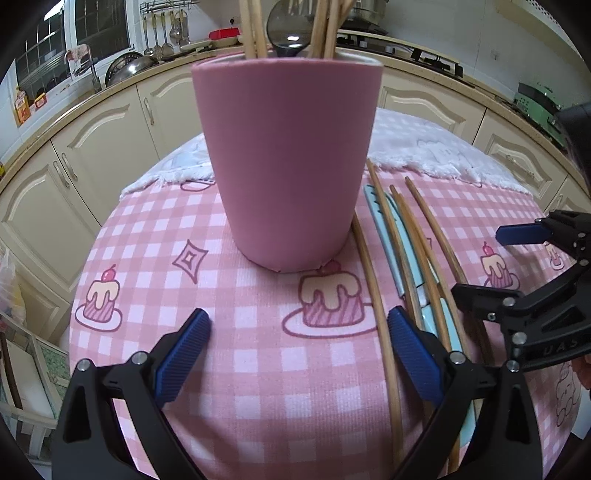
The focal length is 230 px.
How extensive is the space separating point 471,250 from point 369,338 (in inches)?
4.66

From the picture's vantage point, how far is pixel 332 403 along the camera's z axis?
0.292 feet

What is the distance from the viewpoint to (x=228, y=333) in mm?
109

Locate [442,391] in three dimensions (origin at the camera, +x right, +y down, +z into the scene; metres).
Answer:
(0.050, 0.050, 0.054)

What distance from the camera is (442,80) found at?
44.7cm

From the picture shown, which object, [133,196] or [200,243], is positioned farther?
[133,196]

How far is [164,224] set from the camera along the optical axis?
0.507ft

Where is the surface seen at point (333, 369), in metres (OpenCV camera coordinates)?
(0.018, 0.060, 0.100)

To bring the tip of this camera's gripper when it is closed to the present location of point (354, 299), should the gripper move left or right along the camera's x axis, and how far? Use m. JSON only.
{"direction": "right", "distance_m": 0.032}

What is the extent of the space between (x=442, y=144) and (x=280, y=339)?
317 millimetres

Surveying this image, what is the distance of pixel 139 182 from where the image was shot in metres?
0.186

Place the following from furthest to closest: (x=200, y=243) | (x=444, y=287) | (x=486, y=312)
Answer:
(x=200, y=243)
(x=444, y=287)
(x=486, y=312)

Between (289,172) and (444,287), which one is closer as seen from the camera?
(289,172)

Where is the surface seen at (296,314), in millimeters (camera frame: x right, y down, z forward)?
(-1, 36, 117)

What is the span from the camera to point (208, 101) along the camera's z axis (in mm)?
63

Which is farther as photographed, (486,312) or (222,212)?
(222,212)

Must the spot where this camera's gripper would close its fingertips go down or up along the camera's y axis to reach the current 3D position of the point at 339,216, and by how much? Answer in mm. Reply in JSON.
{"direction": "up", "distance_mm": 50}

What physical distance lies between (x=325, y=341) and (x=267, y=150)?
0.302ft

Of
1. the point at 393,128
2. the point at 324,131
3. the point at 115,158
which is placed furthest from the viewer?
the point at 115,158

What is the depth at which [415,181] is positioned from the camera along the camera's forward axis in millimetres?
192

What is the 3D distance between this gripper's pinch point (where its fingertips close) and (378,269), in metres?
0.055

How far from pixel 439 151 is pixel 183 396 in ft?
1.121

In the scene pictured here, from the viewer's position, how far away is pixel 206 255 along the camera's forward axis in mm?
139

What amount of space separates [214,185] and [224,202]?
0.266 feet

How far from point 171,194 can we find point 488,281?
0.894 feet

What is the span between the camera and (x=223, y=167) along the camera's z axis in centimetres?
8.7

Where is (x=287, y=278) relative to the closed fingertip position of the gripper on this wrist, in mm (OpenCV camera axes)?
(-5, -17, 0)
